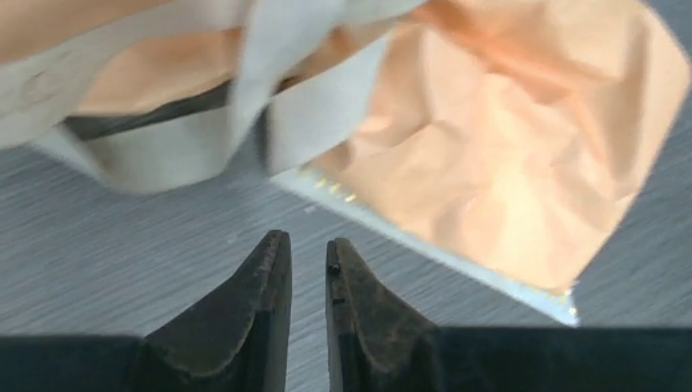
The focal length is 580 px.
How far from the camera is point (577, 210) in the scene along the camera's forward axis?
0.812ft

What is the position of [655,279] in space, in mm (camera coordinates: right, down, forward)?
(165, 44, 316)

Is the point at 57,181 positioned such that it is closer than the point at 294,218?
Yes

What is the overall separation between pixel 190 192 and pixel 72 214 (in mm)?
45

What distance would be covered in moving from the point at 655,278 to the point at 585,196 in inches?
4.19

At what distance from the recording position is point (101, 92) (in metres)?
0.168

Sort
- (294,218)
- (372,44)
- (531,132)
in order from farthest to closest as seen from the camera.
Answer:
1. (294,218)
2. (531,132)
3. (372,44)

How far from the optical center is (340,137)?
191 millimetres

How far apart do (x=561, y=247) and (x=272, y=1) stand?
169mm

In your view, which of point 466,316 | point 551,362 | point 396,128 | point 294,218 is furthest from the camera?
point 466,316

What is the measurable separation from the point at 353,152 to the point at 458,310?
0.118m

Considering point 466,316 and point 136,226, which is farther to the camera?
point 466,316

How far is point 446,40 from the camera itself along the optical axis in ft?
0.634

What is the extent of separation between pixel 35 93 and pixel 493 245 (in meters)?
0.178

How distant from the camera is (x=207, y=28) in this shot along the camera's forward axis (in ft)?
0.546

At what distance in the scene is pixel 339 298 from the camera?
0.099 metres

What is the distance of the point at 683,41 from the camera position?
29.1 cm

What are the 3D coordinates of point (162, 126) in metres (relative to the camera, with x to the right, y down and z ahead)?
(-0.070, -0.027, 0.215)

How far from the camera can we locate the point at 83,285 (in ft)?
0.712

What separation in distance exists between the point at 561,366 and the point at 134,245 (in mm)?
210

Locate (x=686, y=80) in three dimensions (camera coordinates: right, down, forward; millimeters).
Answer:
(141, -48, 242)

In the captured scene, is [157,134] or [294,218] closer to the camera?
[157,134]

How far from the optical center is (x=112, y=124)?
21.0 cm
